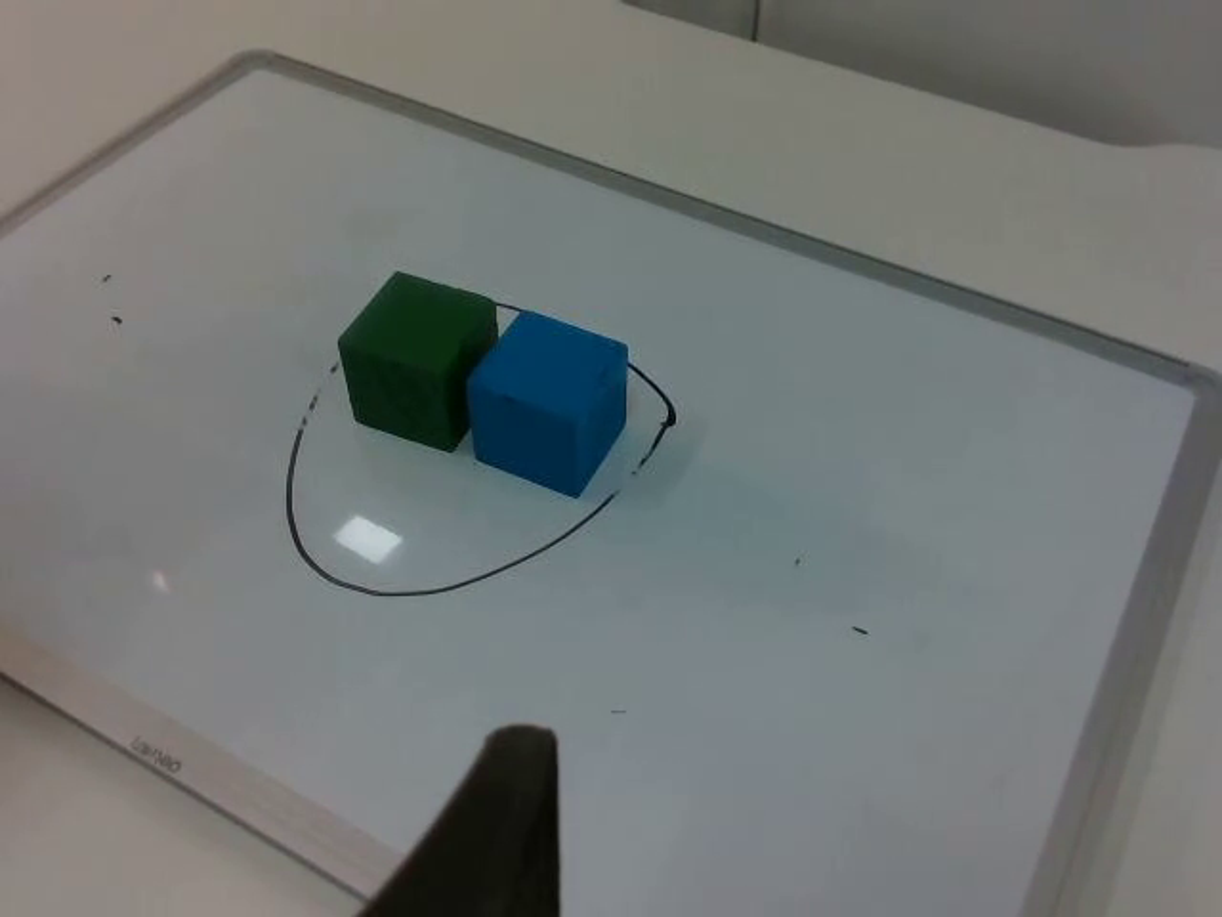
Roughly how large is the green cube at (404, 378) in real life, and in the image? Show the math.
Physical size ≈ 6.7 cm
Endpoints: (388, 432), (435, 283)
Apparent size = √((435 − 388)² + (432 − 283)²) = 156 px
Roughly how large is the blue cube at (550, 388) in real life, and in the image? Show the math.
Physical size ≈ 6.5 cm
Endpoints: (518, 474), (573, 328)
Apparent size = √((573 − 518)² + (474 − 328)²) = 156 px
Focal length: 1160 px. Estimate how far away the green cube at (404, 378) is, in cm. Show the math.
Distance from the camera = focal length × physical size ÷ apparent size = 1160 × 6.7 ÷ 156 = 49.8 cm
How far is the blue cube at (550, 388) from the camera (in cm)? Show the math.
Distance from the camera = focal length × physical size ÷ apparent size = 1160 × 6.5 ÷ 156 = 48.3 cm
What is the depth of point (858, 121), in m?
0.692
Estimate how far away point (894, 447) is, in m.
0.512
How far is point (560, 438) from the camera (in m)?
0.461
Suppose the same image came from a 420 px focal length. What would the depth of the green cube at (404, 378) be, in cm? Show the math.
Distance from the camera = focal length × physical size ÷ apparent size = 420 × 6.7 ÷ 156 = 18.0 cm
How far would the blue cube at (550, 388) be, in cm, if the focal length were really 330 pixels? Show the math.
Distance from the camera = focal length × physical size ÷ apparent size = 330 × 6.5 ÷ 156 = 13.8 cm
